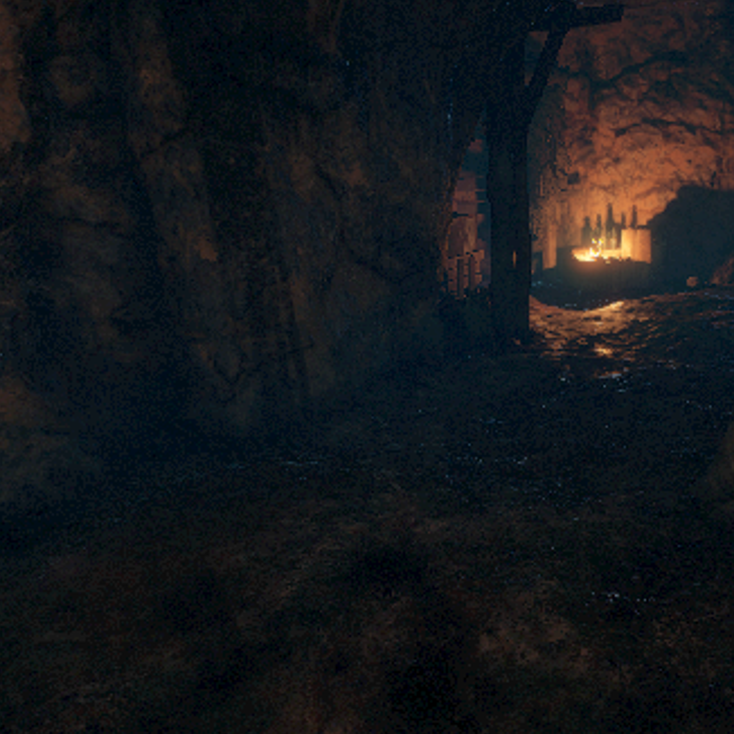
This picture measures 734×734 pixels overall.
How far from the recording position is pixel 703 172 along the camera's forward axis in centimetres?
1305

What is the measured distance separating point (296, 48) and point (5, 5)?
2504 mm

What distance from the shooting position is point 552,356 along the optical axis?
380 inches

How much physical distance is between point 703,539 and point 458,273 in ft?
30.2

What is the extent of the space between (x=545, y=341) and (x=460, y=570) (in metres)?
6.38

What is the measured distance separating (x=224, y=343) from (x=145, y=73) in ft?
8.34

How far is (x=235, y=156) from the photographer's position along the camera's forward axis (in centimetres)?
736

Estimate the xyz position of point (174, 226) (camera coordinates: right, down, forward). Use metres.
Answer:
(-1.88, -1.34, 7.55)

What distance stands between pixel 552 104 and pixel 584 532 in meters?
10.9

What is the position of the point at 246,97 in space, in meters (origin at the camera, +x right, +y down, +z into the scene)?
(-1.12, -2.53, 7.39)

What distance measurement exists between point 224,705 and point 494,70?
333 inches

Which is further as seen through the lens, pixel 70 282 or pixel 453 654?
pixel 70 282

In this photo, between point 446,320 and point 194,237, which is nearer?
point 194,237

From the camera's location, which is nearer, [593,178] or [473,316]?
[473,316]

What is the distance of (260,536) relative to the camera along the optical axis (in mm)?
5474

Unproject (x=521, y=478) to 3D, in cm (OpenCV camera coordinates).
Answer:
(139, 101, 630)

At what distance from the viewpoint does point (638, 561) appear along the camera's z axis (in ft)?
15.6

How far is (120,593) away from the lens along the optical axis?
16.3ft

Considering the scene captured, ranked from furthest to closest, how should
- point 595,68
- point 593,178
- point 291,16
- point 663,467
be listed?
point 593,178, point 595,68, point 291,16, point 663,467

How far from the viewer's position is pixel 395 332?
10193mm

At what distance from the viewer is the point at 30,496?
21.8ft

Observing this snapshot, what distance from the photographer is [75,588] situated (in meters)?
5.06

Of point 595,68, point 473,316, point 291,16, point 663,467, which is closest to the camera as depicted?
point 663,467
